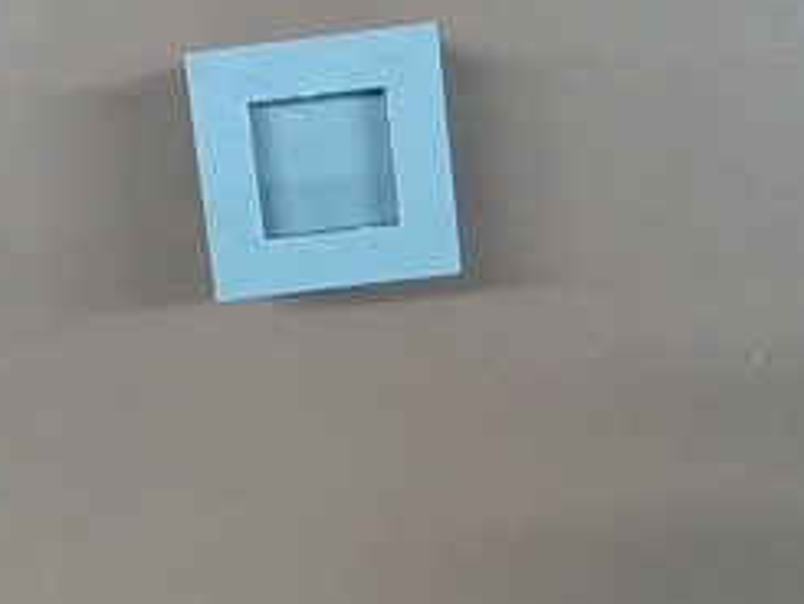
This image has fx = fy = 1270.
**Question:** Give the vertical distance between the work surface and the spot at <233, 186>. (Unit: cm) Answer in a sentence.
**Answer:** Relative to the work surface, the height of the spot at <233, 186> is 8.1 centimetres.

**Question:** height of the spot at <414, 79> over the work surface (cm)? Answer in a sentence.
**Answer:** The spot at <414, 79> is 7.7 centimetres above the work surface.

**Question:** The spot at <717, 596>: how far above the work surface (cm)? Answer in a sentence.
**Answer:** The spot at <717, 596> is 0.0 centimetres above the work surface.

